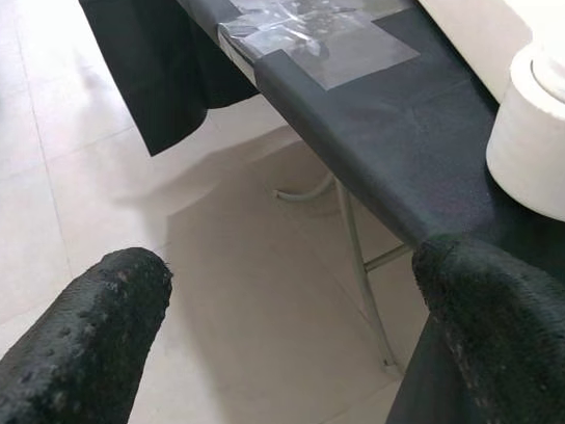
Depth to pixel (315, 55), please. [millimetres] Digits only. 336
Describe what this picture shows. Two dark, textured gripper fingers are in front of a table with a dark cover, metal legs and a white rounded object on top, standing on a pale tiled floor.
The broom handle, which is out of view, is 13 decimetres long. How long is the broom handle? 13 decimetres
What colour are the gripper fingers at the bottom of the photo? The gripper fingers are black.
